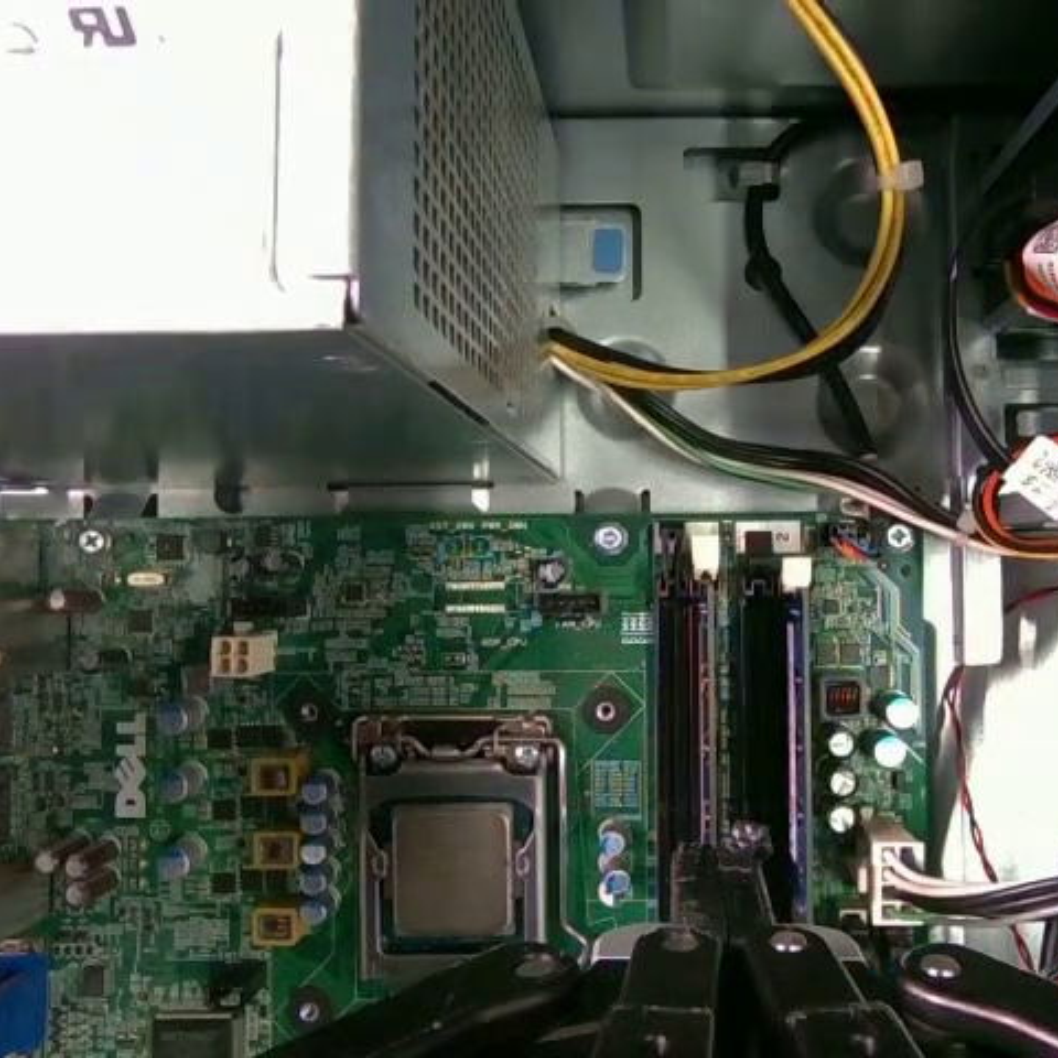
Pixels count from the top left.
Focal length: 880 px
Compared to 60 millimeters, is the square metal-lidded processor socket at pixel x=452, y=849 wider?
Nope.

